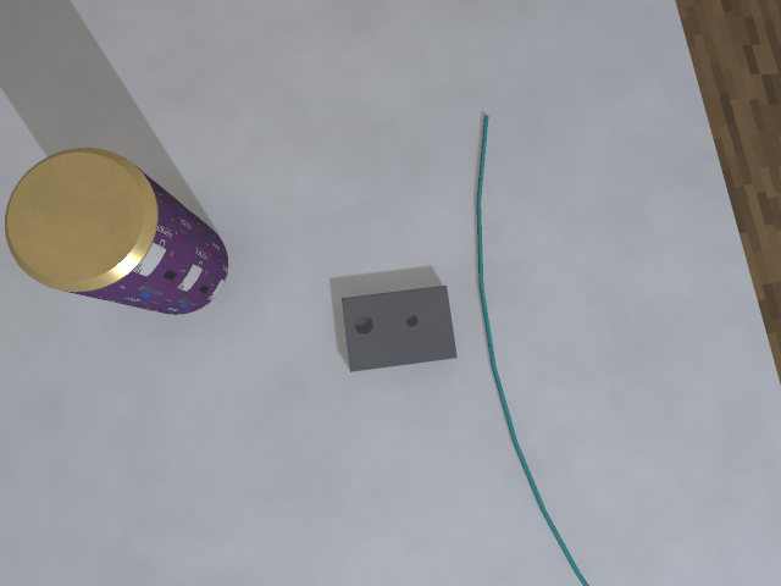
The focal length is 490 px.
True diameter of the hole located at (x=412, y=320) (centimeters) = 0.8 centimeters
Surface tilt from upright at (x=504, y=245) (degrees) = 90 degrees
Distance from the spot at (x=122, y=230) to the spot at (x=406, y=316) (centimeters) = 17.6 centimeters
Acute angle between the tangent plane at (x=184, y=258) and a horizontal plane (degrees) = 90 degrees
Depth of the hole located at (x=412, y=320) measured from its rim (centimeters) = 0.3 centimeters
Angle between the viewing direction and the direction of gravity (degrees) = 8 degrees
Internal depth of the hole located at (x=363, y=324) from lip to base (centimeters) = 0.4 centimeters
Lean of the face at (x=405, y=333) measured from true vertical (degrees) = 89 degrees
